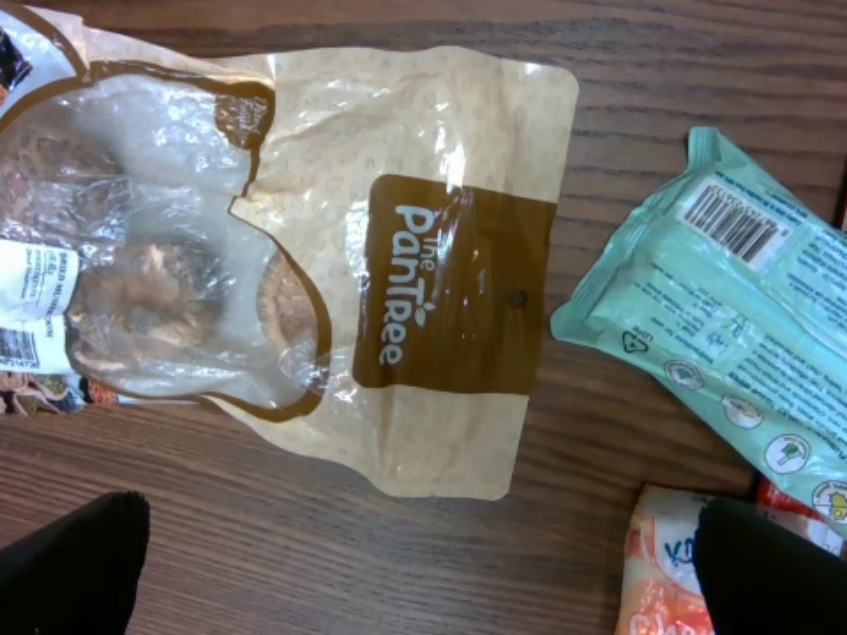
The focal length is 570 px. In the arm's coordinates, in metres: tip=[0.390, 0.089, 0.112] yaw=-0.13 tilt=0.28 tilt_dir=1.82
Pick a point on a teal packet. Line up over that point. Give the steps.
Teal packet: pixel (814, 351)
Spot straight below the gripper: (456, 367)
Offset right in the image ≈ 0.106 m
Offset up in the image ≈ 0.013 m
Image right, in the arm's axes = (cos(yaw), sin(yaw)) = (cos(-0.13), sin(-0.13)) = (0.992, -0.130)
Image up, in the arm's axes = (-sin(yaw), cos(yaw)) = (0.130, 0.992)
Move = offset right * image right + offset up * image up = 0.106 * (0.992, -0.130) + 0.013 * (0.130, 0.992) = (0.107, -0.001) m
New position = tip + move = (0.390, 0.089) + (0.107, -0.001) = (0.497, 0.088) m
Length of the move = sqrt(0.107^2 + (-0.001)^2) = 0.107 m
Lined up before moving (within 0.02 m)? 0.107 >= 0.02, so no
